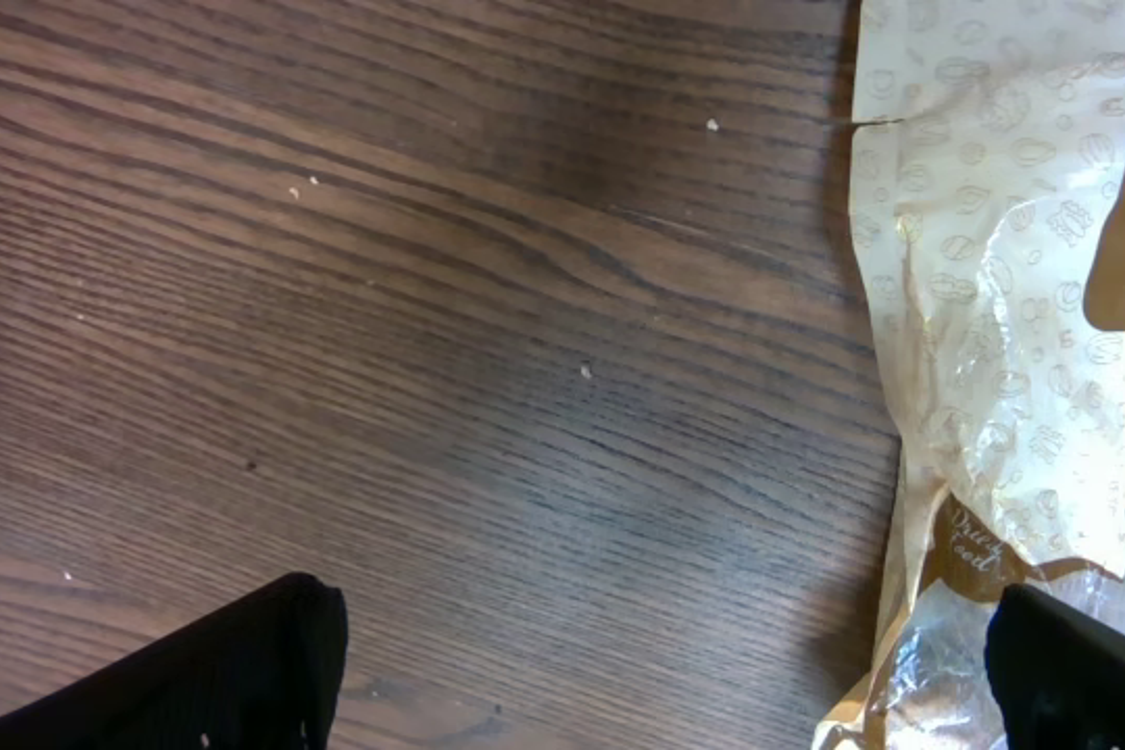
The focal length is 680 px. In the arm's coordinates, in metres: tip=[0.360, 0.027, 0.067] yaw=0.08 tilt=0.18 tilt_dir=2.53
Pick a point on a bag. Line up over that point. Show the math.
Bag: pixel (1032, 271)
Going straight down, the gripper lands at: (696, 415)
Gap right in the image ≈ 0.061 m
Gap up in the image ≈ 0.042 m
Image right, in the arm's axes = (cos(yaw), sin(yaw)) = (cos(0.08), sin(0.08)) = (0.997, 0.080)
Image up, in the arm's axes = (-sin(yaw), cos(yaw)) = (-0.080, 0.997)
Move = gap right · image right + gap up · image up = 0.061 · (0.997, 0.080) + 0.042 · (-0.080, 0.997) = (0.057, 0.047) m
New position = tip + move = (0.360, 0.027) + (0.057, 0.047) = (0.417, 0.074) m
Distance to move = √(0.057² + 0.047²) = 0.074 m
Lined up already (within 0.02 m)? 0.074 ≥ 0.02, so no
